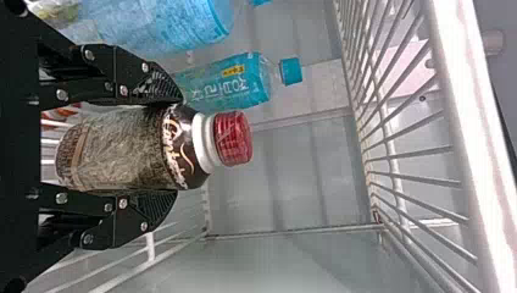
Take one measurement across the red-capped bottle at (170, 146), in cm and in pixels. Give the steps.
Actual size: about 13.4 cm
Endpoints: (57, 148), (251, 146)
Apparent size = sqrt((251 - 57)^2 + (148 - 146)^2) = 194 px
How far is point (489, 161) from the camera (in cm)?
9.8
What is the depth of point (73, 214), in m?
0.11
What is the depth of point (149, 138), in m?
0.16
